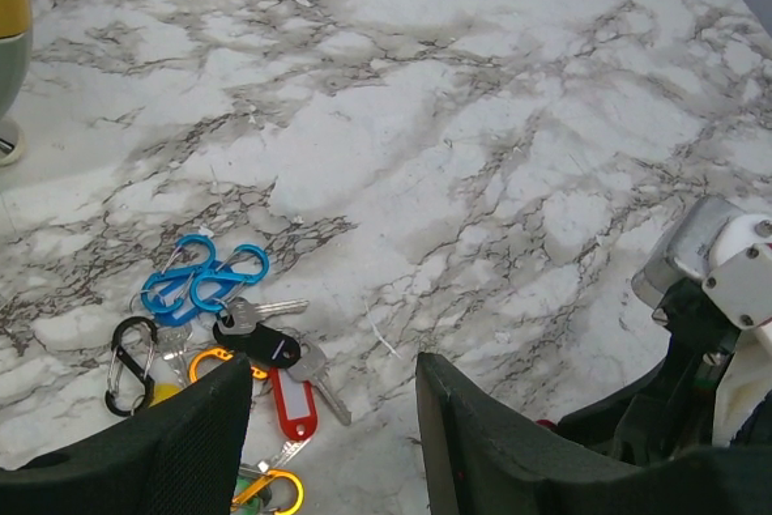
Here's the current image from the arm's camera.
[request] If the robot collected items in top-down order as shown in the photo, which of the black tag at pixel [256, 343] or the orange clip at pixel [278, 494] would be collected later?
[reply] the orange clip
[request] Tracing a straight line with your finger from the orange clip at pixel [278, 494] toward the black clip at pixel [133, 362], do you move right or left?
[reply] left
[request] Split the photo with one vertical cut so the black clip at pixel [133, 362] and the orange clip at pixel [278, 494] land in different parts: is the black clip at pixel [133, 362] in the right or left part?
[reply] left
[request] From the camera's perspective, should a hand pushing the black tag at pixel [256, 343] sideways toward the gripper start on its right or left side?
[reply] left
